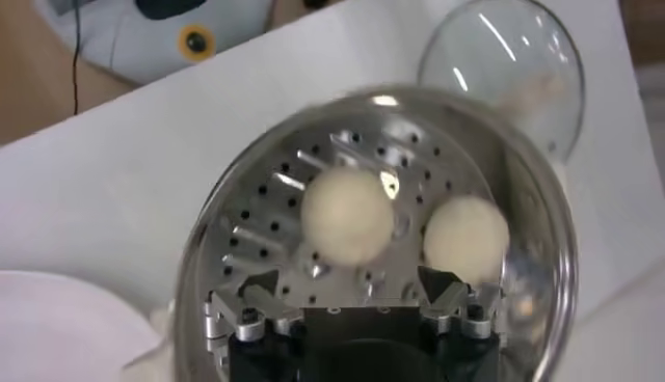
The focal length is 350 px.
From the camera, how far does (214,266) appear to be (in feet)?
0.855

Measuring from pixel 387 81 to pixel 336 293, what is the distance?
28.3 centimetres

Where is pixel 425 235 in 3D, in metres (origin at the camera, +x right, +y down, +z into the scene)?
(0.079, 0.035, 0.305)

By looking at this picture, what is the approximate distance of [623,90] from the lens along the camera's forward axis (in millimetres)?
542

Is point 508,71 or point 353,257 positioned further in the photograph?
point 508,71

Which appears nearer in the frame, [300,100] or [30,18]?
[300,100]

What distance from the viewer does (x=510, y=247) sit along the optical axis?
30.0cm

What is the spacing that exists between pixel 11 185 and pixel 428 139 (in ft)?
1.342

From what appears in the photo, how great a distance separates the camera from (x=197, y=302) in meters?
0.255

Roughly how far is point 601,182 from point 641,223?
0.351ft

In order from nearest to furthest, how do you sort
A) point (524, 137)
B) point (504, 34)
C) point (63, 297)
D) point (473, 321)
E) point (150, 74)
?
1. point (473, 321)
2. point (524, 137)
3. point (63, 297)
4. point (504, 34)
5. point (150, 74)

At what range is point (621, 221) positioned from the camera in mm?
538

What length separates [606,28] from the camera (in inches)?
20.71

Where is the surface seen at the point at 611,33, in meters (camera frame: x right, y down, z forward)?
(0.426, -0.250, 0.529)

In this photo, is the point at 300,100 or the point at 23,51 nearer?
the point at 300,100

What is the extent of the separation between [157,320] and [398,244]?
0.288m

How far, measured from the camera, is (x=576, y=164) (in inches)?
20.32

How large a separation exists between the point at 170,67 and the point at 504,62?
76.2 cm

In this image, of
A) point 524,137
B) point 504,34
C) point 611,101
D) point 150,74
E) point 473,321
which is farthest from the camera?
point 150,74

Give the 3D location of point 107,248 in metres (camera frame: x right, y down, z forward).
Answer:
(-0.250, 0.058, 0.373)

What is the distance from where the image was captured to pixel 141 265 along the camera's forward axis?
1.261ft

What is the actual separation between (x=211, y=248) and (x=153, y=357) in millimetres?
216

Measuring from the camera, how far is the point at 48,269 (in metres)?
0.359
